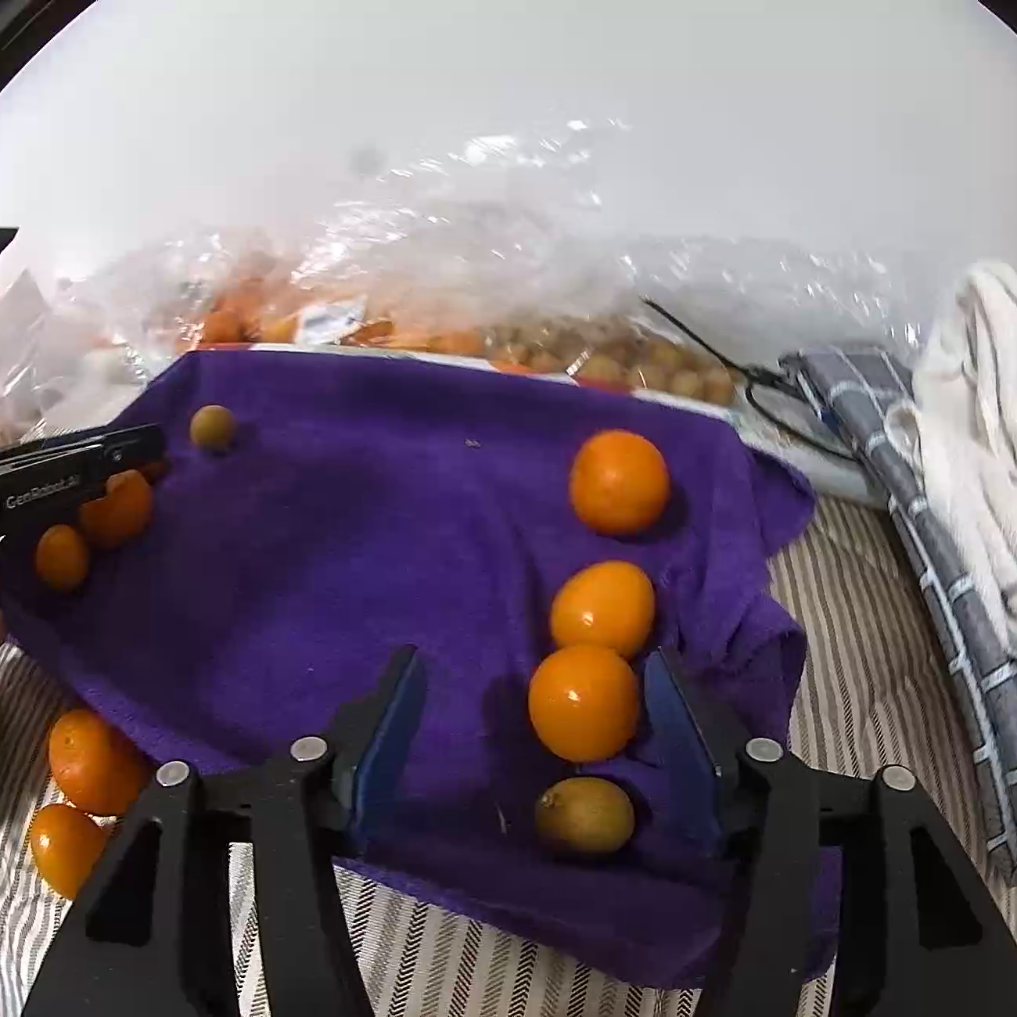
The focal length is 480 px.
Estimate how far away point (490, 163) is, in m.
0.251
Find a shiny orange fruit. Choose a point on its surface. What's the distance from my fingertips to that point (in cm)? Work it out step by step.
Where the fingertips would meet: at (539, 665), depth ~ 12.9 cm
Shiny orange fruit: at (606, 605), depth ~ 14.4 cm
Ahead = object depth - fingertip depth = 14.4 - 12.9 = 1.5 cm
Right of the fingertips ~ 2.0 cm
Down from the fingertips ~ -1.4 cm
Distance = sqrt(ahead**2 + right**2 + down**2) = sqrt(1.5**2 + 2.0**2 + (-1.4)**2) = 2.9 cm
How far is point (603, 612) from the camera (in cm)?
14.3
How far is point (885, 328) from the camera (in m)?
0.187
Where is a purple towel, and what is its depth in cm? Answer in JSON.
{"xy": [380, 506], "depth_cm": 20.4}
